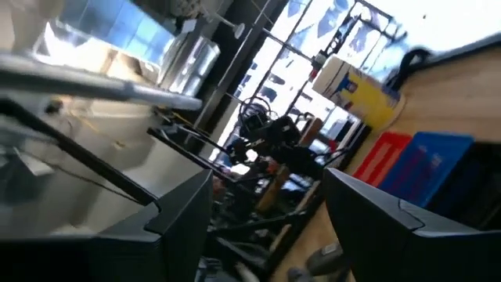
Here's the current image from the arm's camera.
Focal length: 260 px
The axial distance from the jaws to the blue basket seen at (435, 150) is 253 millimetres.
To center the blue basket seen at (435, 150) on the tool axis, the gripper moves 266 millimetres right and 90 millimetres down.
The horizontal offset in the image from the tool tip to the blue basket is 266 millimetres right.
